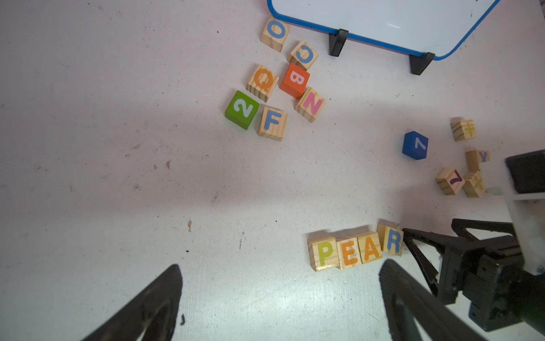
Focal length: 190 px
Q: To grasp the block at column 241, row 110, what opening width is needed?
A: About 3.0 centimetres across.
